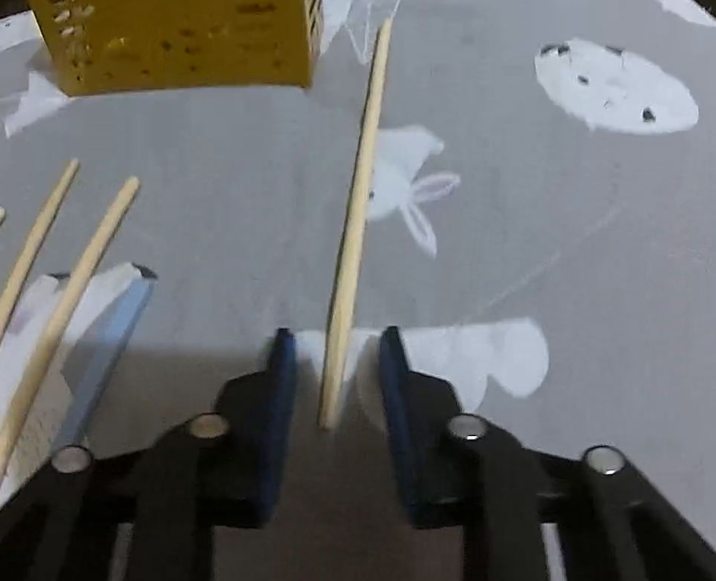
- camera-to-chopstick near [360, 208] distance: 16.1 centimetres.
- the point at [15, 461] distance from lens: 10.6 centimetres.
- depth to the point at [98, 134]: 18.7 centimetres.
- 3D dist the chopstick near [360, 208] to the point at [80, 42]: 17.7 centimetres.
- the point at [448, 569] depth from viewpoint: 9.9 centimetres.
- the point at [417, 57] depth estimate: 21.5 centimetres.
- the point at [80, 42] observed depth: 18.3 centimetres.
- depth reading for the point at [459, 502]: 7.0 centimetres.
